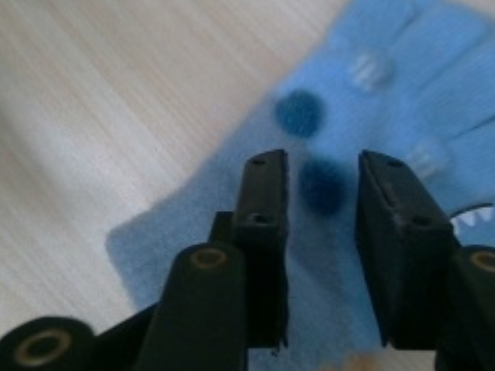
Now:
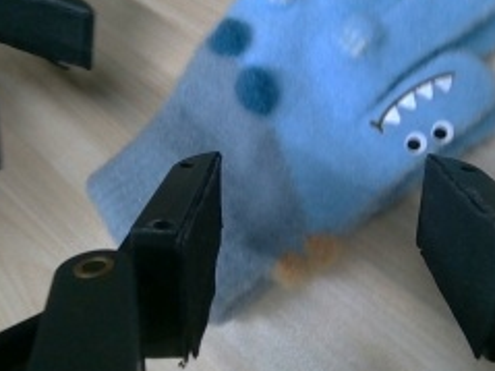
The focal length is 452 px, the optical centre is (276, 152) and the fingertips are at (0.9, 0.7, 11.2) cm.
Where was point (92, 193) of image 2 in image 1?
[108, 248]
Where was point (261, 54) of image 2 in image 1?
[334, 144]
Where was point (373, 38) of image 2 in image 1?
[443, 169]
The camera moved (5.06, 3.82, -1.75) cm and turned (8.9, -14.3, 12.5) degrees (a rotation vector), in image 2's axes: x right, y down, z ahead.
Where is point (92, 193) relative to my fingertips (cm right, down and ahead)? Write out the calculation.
Same point in image 1: (108, 248)
Lens distortion: small
With the camera's turn undone = (108, 248) rotated by (-8.9, 14.3, -12.5) degrees = (254, 339)
Shift in x = 254 - 92 = 162 px
Pixels from centre = 254 - 276 = -22 px
Depth = (focal length · move right - pixels from centre · move ahead) / shift = (452 · 5.06 - (-22) · (-1.75)) / 162 = (2287.12 - 38.5) / 162 = 2248.62 / 162 = 13.9 cm
Right of the camera = (x - centre x) · depth / focal length = (92 - 276) · 13.9 / 452 = -5.7 cm
Down from the camera = (y - centre y) · depth / focal length = (193 - 152) · 13.9 / 452 = 1.3 cm
From the fingertips = (right, down, depth) - fingertips = (-5.7, 1.3, 13.9) - (0.9, 0.7, 11.2) = (-6.6, 0.6, 2.7) cm
If I closed now, would that point be between the fingertips? no
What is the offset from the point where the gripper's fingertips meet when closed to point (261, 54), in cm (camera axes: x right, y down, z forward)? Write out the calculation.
Same point in image 1: (334, 144)
Lens distortion: small
With the camera's turn undone = (334, 144) rotated by (-8.9, 14.3, -12.5) degrees = (460, 190)
Shift in x = 460 - 261 = 199 px
Pixels from centre = 460 - 276 = 184 px
Depth = (focal length · move right - pixels from centre · move ahead) / shift = (452 · 5.06 - 184 · (-1.75)) / 199 = (2287.12 - (-322)) / 199 = 2609.12 / 199 = 13.1 cm
Right of the camera = (x - centre x) · depth / focal length = (261 - 276) · 13.1 / 452 = -0.4 cm
Down from the camera = (y - centre y) · depth / focal length = (54 - 152) · 13.1 / 452 = -2.8 cm
From the fingertips = (right, down, depth) - fingertips = (-0.4, -2.8, 13.1) - (0.9, 0.7, 11.2) = (-1.3, -3.5, 1.9) cm
If I closed now, would that point be between the fingertips? no
